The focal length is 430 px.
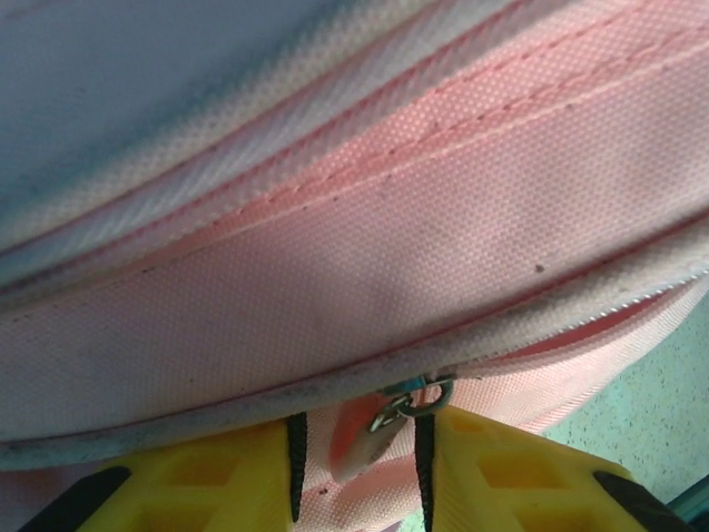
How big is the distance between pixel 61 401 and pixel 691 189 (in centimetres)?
10.0

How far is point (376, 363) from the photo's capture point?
68mm

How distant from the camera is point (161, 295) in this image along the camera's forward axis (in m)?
0.064

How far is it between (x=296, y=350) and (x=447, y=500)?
1.25 inches

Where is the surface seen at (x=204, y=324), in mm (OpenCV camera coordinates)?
(-23, 9, 66)

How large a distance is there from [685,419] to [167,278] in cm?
49.8

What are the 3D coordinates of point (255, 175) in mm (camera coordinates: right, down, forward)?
(-13, -12, 58)

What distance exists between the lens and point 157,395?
69mm

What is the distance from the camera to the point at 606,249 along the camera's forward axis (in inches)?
2.52

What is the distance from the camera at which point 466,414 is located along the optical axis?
0.081 meters

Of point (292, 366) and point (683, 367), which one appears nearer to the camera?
point (292, 366)

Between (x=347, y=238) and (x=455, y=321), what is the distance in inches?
0.86

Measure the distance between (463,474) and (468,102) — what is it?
5.2 cm

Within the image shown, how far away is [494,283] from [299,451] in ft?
0.157

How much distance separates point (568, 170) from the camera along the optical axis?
60 millimetres

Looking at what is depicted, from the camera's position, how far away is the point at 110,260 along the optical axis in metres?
0.061

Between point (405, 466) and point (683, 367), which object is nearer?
point (405, 466)

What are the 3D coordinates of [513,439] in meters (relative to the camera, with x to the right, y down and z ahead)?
(0.026, 0.029, 0.072)

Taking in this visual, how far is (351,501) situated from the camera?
0.331ft

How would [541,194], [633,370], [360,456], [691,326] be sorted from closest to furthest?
[541,194], [360,456], [633,370], [691,326]

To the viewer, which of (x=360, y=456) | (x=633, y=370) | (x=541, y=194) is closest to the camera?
(x=541, y=194)

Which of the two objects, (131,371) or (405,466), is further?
(405,466)

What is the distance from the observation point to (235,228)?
2.41 inches
